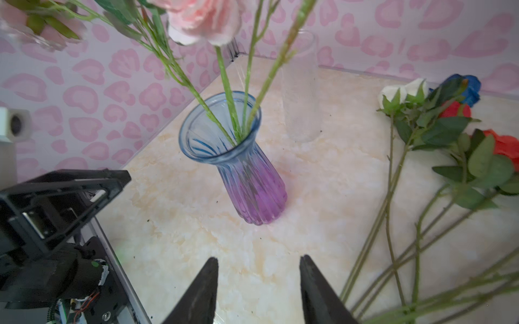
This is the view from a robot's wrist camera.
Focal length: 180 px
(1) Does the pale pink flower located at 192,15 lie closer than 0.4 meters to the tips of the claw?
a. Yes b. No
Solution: a.
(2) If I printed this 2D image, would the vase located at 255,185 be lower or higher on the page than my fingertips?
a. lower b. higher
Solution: b.
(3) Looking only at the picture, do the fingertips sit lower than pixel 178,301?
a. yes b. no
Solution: b.
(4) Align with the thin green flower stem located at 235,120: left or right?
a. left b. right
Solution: a.
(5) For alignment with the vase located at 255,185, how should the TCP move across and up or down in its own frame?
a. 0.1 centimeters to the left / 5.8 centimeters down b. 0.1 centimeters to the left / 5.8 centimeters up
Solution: a.
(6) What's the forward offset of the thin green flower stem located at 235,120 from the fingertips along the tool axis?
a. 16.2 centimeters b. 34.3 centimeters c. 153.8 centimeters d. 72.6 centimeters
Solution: a.
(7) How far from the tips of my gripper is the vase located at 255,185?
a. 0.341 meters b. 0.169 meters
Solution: b.
